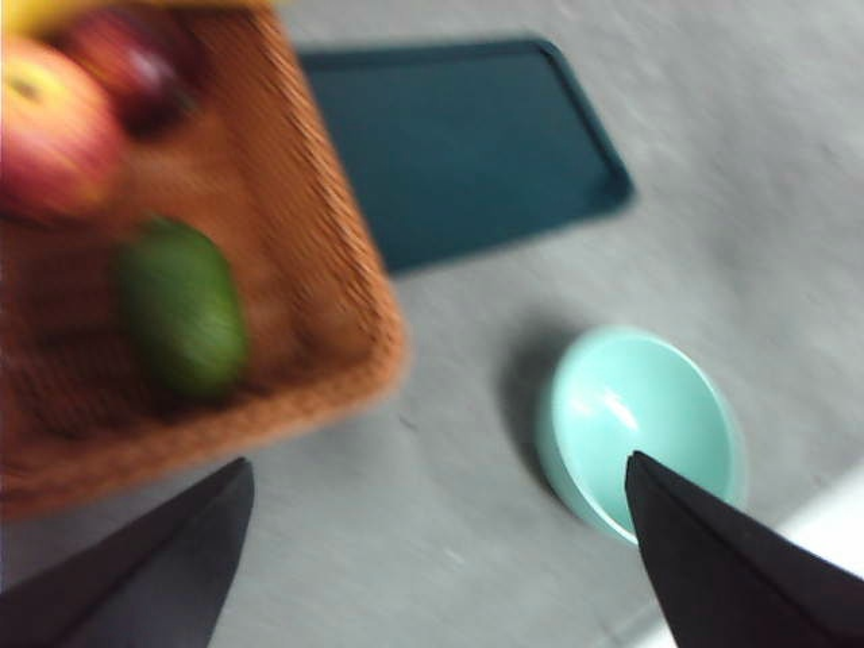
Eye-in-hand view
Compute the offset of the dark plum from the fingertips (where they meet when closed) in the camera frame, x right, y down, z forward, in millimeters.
(-149, -153, 174)

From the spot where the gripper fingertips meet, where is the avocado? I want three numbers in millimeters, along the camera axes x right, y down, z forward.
(-112, -37, 141)

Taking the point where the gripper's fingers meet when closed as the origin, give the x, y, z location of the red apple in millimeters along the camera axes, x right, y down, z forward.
(-165, -109, 133)

